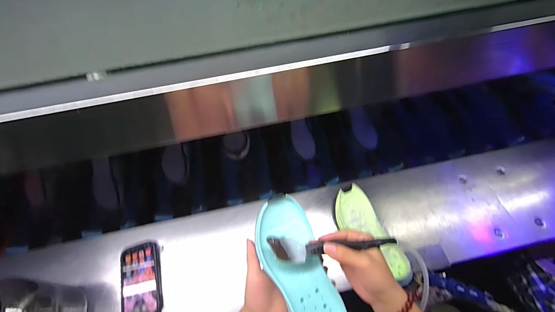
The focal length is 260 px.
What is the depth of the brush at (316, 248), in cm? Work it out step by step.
Opposite edges: (267, 242), (396, 242)
Actual size across the line of sight ≈ 17.4 cm
Apparent size = 396 - 267 = 129 px
Distance = focal length * actual size / apparent size = 260 * 17.4 / 129 = 35.1 cm
